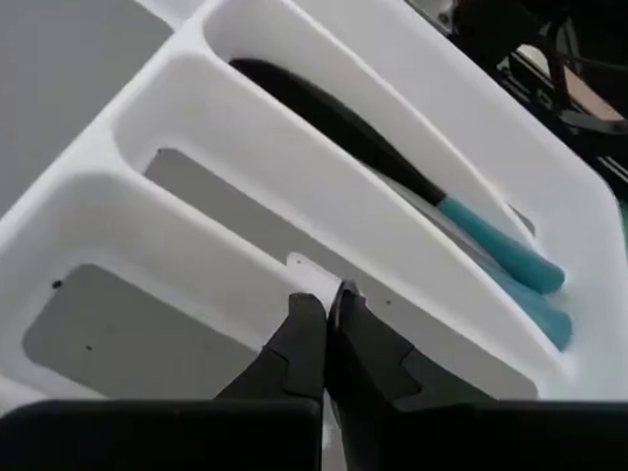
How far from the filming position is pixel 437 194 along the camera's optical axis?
23.1 cm

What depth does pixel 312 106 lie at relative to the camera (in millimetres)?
208

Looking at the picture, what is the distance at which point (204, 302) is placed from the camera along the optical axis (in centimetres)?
14.8

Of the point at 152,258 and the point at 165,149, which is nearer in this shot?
the point at 152,258

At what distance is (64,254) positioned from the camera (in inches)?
5.08

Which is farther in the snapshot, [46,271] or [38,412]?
[46,271]

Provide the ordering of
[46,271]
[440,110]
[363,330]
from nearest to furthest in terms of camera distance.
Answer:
[363,330] → [46,271] → [440,110]

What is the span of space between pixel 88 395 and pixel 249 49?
16.4 cm

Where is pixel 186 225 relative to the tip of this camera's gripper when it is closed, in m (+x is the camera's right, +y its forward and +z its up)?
(-0.046, 0.026, 0.023)

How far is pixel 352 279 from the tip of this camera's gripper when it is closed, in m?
0.083

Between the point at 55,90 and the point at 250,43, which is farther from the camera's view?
the point at 250,43

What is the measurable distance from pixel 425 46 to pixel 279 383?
0.234 meters

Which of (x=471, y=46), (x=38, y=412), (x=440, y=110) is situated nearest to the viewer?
(x=38, y=412)

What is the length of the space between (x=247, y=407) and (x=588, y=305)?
0.884 ft

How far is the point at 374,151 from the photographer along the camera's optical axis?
0.714 ft

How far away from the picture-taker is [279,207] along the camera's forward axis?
0.186 meters

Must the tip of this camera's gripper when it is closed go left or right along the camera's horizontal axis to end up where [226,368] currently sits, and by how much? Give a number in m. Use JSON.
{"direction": "left", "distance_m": 0.035}

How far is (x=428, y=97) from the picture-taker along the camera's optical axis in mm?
258

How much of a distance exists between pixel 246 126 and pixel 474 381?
160 mm

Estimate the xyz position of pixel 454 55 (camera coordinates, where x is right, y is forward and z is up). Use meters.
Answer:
(0.081, 0.248, 0.103)

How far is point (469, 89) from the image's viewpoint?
257mm

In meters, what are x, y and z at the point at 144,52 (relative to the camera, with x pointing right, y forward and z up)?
(-0.075, 0.184, 0.081)

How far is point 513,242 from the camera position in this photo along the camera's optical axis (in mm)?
249

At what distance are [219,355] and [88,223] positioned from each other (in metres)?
0.062

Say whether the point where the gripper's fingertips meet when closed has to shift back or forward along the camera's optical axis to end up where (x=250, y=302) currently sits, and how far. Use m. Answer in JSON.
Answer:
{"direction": "forward", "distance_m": 0.043}

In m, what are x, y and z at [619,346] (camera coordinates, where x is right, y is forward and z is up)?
(0.158, 0.225, -0.057)
